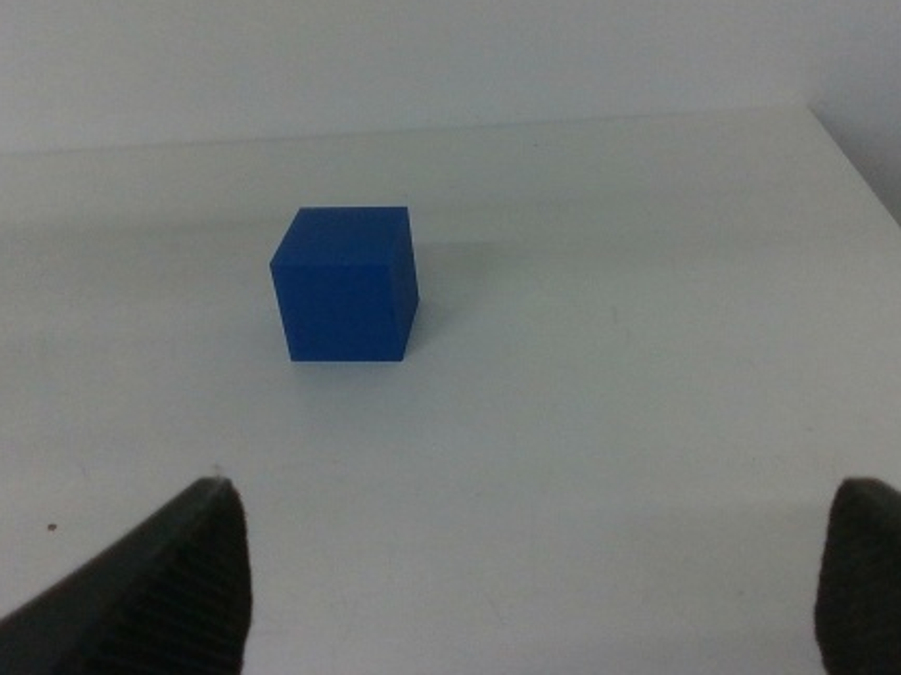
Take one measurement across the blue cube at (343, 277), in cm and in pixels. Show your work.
Real size ≈ 6.8 cm
Edge pixels: (343, 207), (343, 360)
Size in the image = 360 − 207 = 153 px
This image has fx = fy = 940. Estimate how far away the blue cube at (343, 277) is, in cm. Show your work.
Depth = focal length × real size / size in the image = 940 × 6.8 / 153 = 41.8 cm
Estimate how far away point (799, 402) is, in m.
0.37
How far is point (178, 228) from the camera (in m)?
0.53
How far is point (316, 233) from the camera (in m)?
0.41
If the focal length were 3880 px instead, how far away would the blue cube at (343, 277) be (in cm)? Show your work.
Depth = focal length × real size / size in the image = 3880 × 6.8 / 153 = 172.4 cm
